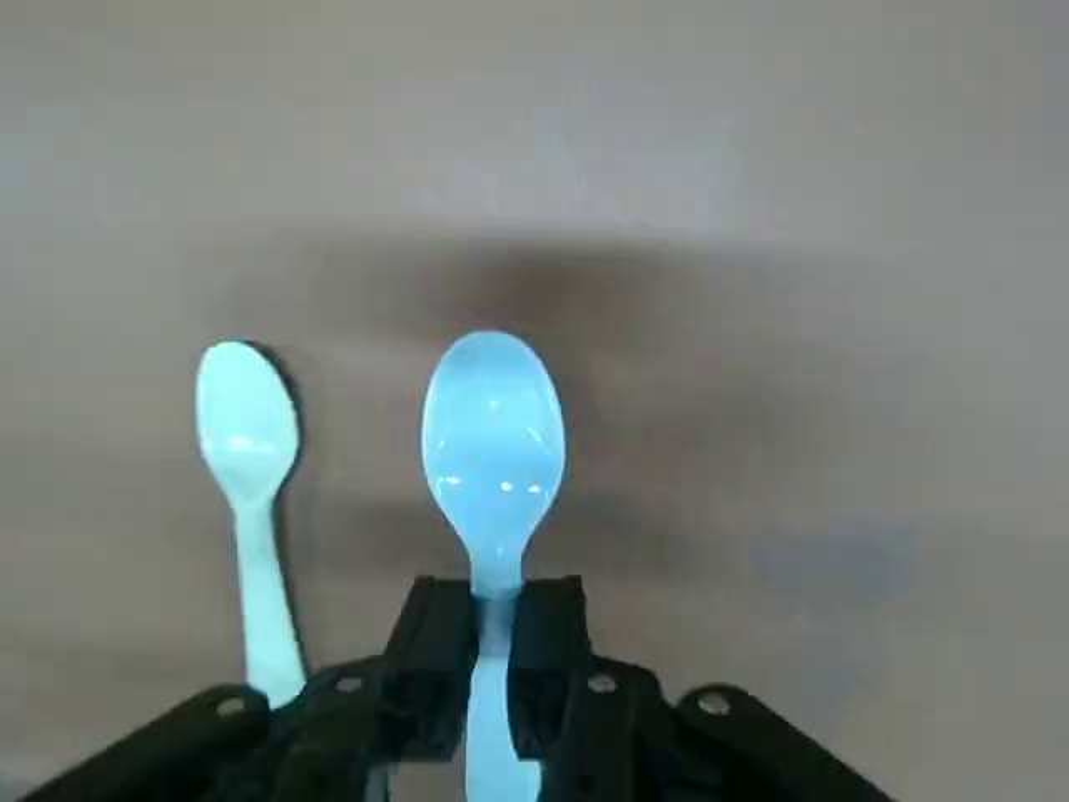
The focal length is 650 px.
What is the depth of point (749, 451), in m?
0.207
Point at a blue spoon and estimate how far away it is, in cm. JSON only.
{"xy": [495, 433], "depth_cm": 14.5}
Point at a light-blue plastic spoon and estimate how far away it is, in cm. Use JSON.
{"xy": [246, 418], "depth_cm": 20.9}
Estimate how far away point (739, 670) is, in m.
0.227
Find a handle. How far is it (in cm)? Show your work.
Location: (273, 667)
Edge pixels: (242, 610), (286, 602)
Size in pixels = sqrt((286 - 242)**2 + (610 - 602)**2) = 45 px
Physical size ~ 1.7 cm
Depth = focal length * physical size / size in pixels = 650 * 1.7 / 45 = 24.6 cm
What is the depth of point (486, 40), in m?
0.182
